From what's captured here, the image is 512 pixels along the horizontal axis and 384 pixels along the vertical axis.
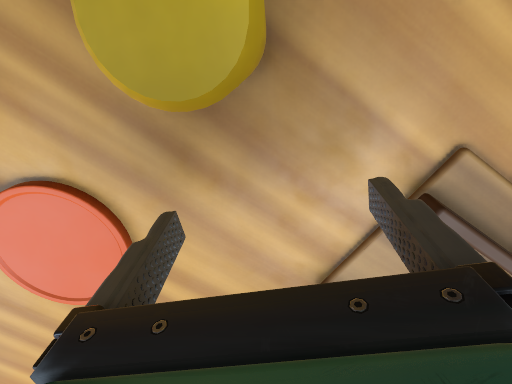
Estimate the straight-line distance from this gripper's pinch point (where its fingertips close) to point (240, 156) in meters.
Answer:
0.046

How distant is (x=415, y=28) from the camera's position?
15.2cm

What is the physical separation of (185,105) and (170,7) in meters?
0.026

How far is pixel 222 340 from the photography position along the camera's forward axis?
0.214 feet

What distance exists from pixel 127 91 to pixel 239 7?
4.2 cm

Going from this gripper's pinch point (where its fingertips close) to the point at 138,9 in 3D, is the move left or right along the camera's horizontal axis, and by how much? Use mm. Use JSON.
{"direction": "left", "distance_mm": 41}

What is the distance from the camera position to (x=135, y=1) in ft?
0.248

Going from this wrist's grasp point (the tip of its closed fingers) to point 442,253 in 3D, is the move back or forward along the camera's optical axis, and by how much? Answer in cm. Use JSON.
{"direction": "back", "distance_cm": 7.2}

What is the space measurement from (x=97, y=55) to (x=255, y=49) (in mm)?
46

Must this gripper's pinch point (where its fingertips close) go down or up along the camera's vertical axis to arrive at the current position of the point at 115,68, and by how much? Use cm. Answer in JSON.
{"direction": "up", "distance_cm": 4.7}

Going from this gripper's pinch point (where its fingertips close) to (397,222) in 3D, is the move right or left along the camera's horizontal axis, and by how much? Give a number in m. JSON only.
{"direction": "right", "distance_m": 0.050}

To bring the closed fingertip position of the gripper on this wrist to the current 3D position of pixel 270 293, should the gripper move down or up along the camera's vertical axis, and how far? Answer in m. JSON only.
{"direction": "down", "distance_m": 0.017}

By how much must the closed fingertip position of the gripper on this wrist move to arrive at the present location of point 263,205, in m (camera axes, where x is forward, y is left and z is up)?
(0.039, 0.003, 0.001)

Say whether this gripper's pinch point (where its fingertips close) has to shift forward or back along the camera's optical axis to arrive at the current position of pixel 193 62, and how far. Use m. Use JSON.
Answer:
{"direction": "back", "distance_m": 0.083}

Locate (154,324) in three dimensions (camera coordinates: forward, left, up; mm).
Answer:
(74, 27, -35)

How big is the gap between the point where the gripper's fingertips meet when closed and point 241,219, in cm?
5.0

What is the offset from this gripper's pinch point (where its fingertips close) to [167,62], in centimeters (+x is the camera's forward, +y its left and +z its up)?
(-8.2, 3.5, 4.8)

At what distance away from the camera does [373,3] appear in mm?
148

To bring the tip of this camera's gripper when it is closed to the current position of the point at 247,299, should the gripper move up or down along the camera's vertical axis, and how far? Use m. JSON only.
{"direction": "down", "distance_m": 0.018}

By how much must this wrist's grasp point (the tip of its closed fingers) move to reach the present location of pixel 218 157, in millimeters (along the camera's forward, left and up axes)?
(24, 34, 34)
